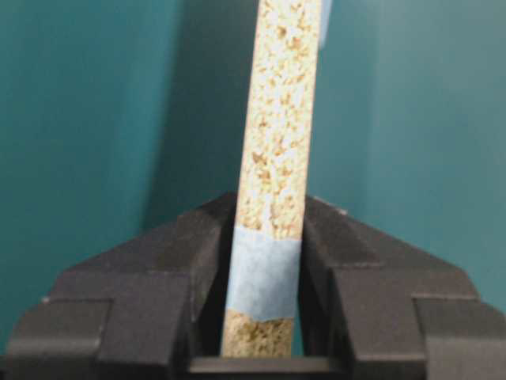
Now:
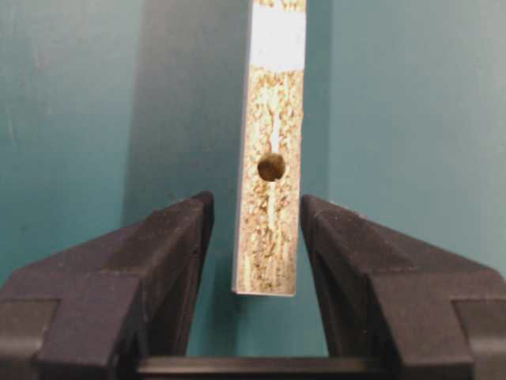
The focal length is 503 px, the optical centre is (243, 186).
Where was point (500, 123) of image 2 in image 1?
out of view
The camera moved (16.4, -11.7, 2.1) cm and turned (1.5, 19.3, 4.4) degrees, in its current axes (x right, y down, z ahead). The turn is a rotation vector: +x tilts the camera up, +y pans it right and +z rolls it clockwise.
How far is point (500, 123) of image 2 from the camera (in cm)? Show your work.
Match in image 1: out of view, so can't triangulate
Estimated depth ~ 19.1 cm
